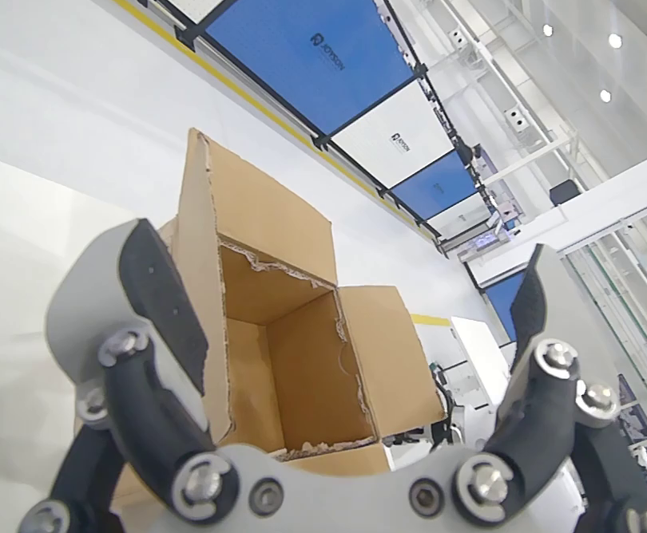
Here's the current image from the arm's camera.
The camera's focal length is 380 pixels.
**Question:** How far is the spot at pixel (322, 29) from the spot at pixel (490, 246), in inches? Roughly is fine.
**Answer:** 181 in

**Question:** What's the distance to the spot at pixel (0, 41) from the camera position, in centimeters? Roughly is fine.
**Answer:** 118 cm

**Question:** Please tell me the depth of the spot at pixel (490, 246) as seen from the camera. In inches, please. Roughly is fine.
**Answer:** 231 in

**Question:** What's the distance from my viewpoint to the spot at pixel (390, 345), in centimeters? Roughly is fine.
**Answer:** 60 cm

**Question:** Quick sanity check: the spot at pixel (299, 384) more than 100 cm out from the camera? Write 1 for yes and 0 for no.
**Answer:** 0

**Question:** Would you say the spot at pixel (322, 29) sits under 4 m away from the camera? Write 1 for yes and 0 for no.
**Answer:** 1

